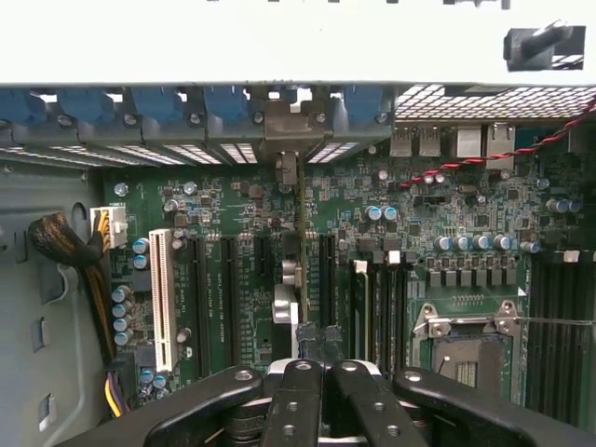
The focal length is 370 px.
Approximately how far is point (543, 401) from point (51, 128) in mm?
325

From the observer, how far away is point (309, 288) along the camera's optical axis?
23.5 centimetres

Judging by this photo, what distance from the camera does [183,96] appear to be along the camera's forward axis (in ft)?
0.37

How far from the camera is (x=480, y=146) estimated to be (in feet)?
0.69

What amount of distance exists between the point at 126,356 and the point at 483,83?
0.24 m

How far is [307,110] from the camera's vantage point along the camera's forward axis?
0.12 m

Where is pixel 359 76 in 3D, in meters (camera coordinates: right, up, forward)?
(0.014, 0.034, 0.081)

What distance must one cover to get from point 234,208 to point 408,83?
0.531ft

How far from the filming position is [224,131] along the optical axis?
0.392ft

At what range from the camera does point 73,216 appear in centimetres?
20.4

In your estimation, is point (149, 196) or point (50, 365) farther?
point (149, 196)

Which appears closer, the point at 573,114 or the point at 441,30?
the point at 441,30

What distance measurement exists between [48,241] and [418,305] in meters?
0.21

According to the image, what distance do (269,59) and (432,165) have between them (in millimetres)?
180

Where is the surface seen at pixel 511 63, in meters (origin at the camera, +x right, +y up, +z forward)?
(0.049, 0.038, 0.083)

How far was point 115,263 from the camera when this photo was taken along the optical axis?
22.8cm

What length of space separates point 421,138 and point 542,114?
6.2 centimetres

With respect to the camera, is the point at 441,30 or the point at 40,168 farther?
the point at 40,168

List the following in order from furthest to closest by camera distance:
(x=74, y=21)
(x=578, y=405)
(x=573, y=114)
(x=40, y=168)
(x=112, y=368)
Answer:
(x=578, y=405)
(x=112, y=368)
(x=573, y=114)
(x=40, y=168)
(x=74, y=21)

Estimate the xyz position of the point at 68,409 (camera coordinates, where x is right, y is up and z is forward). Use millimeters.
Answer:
(-122, -96, 193)

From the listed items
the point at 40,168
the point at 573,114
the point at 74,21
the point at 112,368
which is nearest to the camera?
the point at 74,21

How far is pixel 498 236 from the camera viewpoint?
24.1cm

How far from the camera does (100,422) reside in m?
0.22
